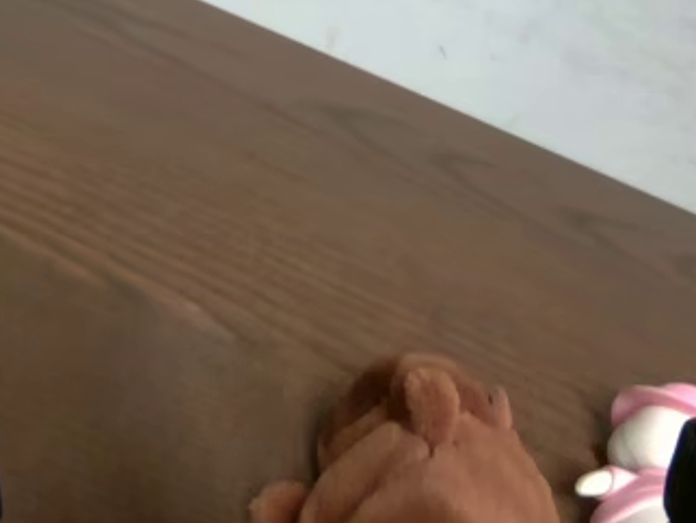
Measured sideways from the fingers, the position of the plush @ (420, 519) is 0.026 metres right.
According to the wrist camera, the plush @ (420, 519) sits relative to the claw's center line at 0.080 metres down.
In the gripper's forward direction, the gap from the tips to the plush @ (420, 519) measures 0.057 metres.
